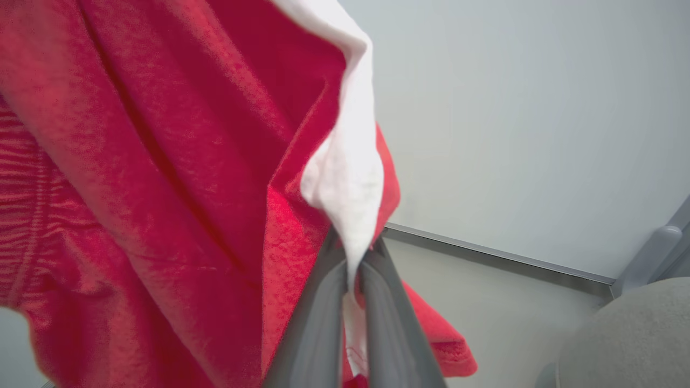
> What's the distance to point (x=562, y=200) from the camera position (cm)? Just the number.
49.5
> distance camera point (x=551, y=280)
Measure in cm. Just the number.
62.6
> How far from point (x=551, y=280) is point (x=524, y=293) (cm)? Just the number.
9.1
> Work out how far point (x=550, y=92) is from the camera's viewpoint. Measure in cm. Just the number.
41.8
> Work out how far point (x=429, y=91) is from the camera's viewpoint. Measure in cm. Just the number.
49.3
